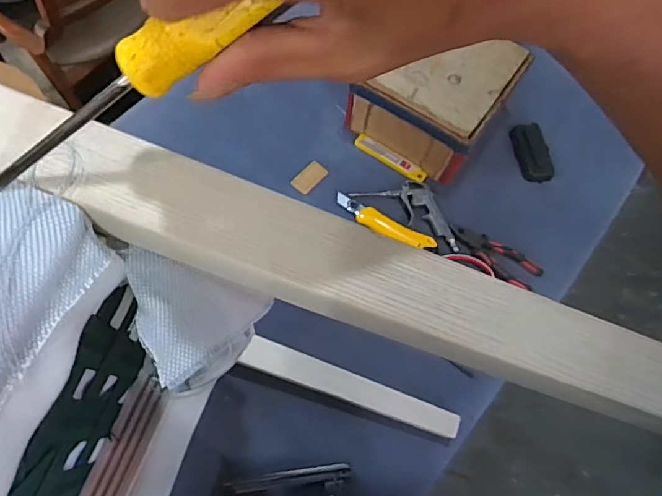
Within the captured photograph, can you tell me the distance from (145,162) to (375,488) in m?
0.61

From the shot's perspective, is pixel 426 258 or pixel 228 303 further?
pixel 228 303

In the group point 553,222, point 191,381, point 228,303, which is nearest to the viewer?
point 228,303

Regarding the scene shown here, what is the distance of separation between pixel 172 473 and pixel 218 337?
0.47 m

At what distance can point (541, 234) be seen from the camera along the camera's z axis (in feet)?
2.97

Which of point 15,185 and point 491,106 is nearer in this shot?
point 15,185

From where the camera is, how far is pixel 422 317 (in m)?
0.23

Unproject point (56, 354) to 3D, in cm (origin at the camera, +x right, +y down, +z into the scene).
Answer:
(-13.0, 5.0, 22.7)

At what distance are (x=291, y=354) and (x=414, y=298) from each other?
50.6 centimetres

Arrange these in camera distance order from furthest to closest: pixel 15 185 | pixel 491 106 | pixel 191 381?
pixel 491 106, pixel 191 381, pixel 15 185

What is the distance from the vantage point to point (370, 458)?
2.309 feet

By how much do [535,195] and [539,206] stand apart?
2.1 centimetres

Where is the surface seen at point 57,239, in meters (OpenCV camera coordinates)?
(-0.122, -0.004, 0.214)

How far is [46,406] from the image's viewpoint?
0.23 metres

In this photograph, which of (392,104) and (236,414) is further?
(392,104)

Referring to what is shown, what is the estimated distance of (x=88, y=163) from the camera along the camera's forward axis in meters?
0.22

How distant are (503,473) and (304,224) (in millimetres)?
1418

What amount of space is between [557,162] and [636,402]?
2.400 ft

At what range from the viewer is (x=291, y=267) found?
224 mm

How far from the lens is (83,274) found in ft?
0.77

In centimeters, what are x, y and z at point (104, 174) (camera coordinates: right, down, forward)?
(-10.4, -3.4, 22.2)

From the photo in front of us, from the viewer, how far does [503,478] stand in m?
1.40

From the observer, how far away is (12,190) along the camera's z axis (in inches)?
8.36
